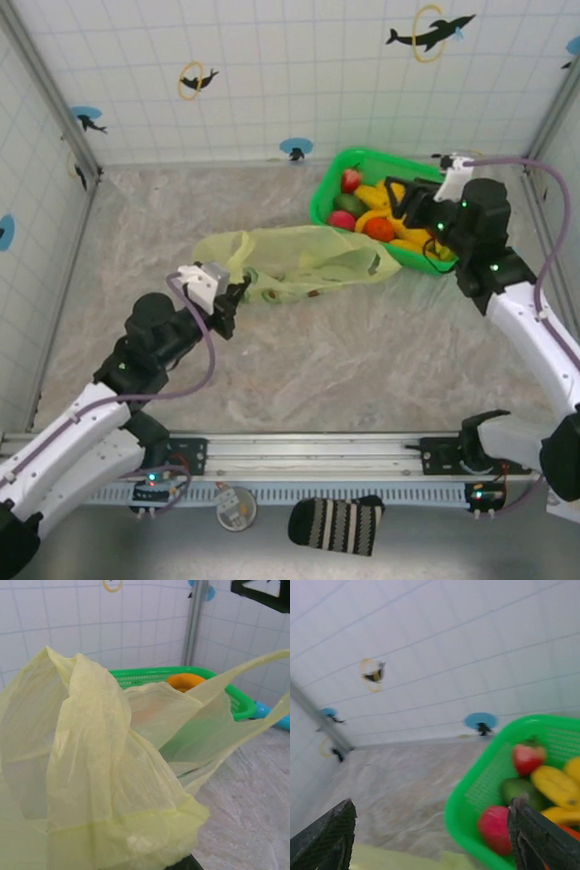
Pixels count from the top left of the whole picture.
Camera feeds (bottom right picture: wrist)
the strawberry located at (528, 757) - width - 2 inches
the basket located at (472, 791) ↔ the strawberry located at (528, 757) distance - 4 inches
